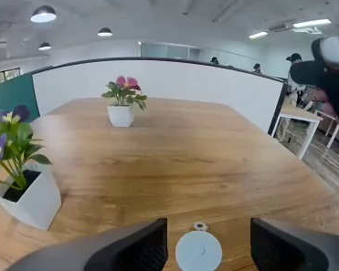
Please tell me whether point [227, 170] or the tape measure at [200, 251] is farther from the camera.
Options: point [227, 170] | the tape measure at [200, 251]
point [227, 170]

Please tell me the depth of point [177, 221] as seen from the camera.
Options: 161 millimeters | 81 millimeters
161 millimeters

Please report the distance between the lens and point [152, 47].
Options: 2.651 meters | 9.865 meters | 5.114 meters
5.114 meters

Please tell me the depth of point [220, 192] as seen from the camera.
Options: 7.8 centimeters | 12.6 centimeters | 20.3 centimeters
20.3 centimeters

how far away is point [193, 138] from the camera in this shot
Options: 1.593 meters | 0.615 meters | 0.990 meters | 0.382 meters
0.382 meters

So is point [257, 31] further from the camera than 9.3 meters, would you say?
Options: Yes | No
No

